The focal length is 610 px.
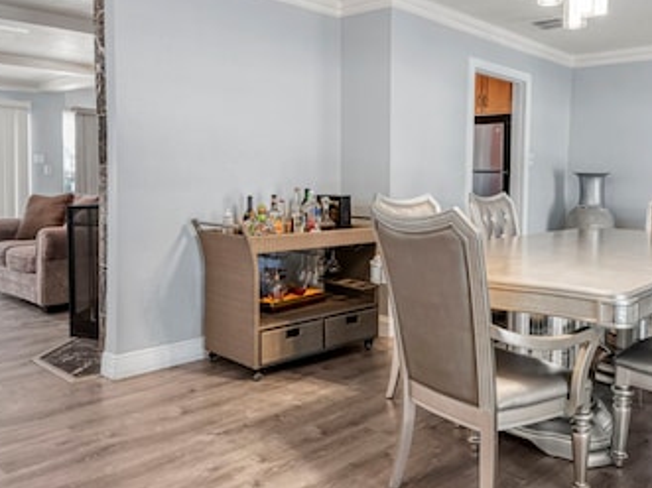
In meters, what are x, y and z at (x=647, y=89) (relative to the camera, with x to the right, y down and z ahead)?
(2.97, -1.43, 5.26)

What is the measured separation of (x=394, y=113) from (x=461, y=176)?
92 cm

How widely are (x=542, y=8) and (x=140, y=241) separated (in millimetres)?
3144

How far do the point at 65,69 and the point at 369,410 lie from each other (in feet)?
18.9

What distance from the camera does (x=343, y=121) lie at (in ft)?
14.3

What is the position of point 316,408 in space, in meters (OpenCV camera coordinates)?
(-0.03, 0.78, 3.04)

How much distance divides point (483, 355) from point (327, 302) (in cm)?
212

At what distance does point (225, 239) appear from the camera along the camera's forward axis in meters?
3.47

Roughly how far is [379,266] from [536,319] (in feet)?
5.35

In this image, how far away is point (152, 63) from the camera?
11.2 feet

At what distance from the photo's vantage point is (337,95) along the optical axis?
4.34 m

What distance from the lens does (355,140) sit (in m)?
4.29

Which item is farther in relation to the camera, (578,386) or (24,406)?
(24,406)

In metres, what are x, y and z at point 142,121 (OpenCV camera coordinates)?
(-0.98, -0.68, 3.43)

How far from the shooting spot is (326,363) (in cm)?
374

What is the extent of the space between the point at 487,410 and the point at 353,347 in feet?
7.16

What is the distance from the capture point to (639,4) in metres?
3.94

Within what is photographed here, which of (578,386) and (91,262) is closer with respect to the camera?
(578,386)

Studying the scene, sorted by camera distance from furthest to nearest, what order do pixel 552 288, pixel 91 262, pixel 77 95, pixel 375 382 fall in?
pixel 77 95 → pixel 91 262 → pixel 375 382 → pixel 552 288

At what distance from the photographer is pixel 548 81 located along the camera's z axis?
18.0 feet

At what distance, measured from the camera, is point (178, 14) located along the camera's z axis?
11.5 feet

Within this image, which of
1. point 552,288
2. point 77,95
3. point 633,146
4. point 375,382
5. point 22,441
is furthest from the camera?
point 77,95
